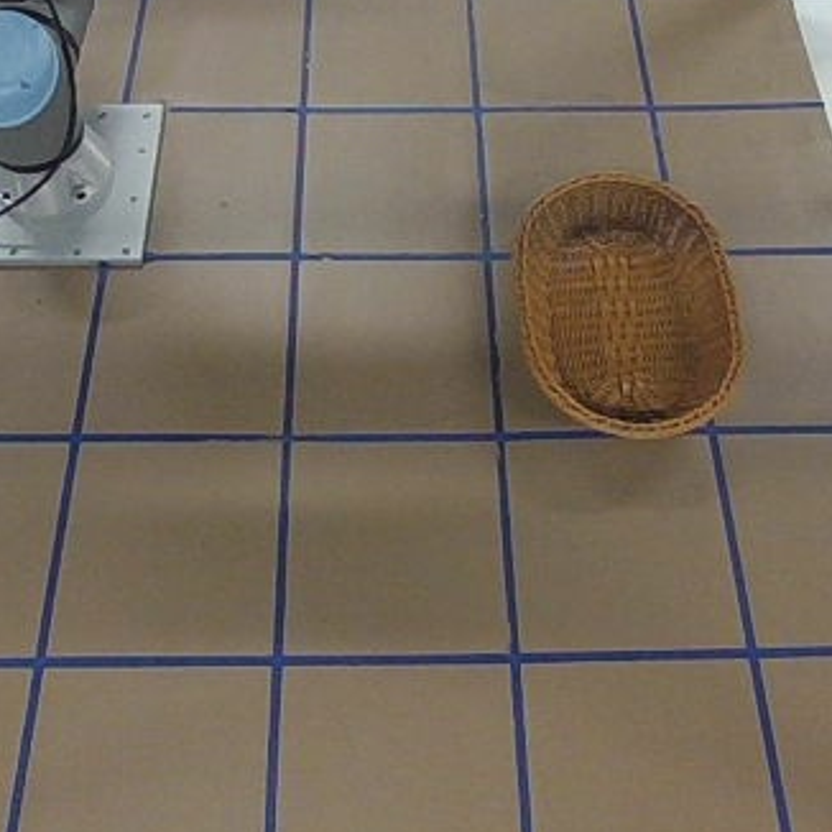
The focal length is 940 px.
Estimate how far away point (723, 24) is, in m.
1.377
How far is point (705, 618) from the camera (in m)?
0.961
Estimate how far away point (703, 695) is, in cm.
92.7
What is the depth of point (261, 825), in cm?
87.3
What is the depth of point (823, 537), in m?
1.001
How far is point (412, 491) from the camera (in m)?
1.032
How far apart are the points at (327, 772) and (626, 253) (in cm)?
67.2
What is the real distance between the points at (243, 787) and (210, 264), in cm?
59.0
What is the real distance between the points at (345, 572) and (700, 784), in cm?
39.4
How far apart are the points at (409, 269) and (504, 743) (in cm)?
54.6
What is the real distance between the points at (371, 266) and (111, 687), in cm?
55.5
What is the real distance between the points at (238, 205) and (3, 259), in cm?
30.0
